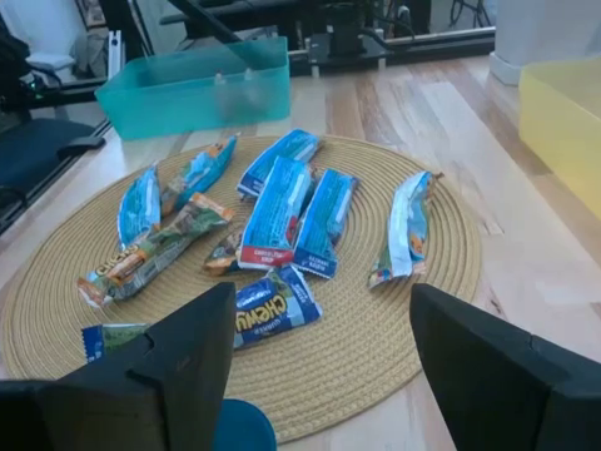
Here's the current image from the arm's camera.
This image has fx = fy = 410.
I'd like the distance from the camera to the point at (244, 105).
=> Roughly 53.1 cm from the viewpoint.
Give me the direct distance from the point at (44, 115) to the point at (148, 302).
=> approx 66.8 cm
Tell me how far into the scene the point at (148, 302) sits, measured from the camera.
=> Depth: 28.1 cm.
